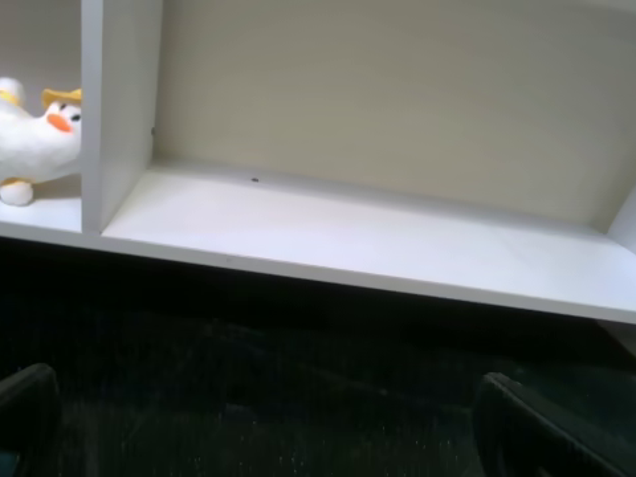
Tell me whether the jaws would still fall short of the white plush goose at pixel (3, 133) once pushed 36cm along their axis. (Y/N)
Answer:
N.
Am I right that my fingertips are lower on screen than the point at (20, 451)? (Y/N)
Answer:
N.
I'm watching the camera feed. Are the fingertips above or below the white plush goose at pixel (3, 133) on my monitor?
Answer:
Below.
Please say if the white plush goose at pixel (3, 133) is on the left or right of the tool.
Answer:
Left.
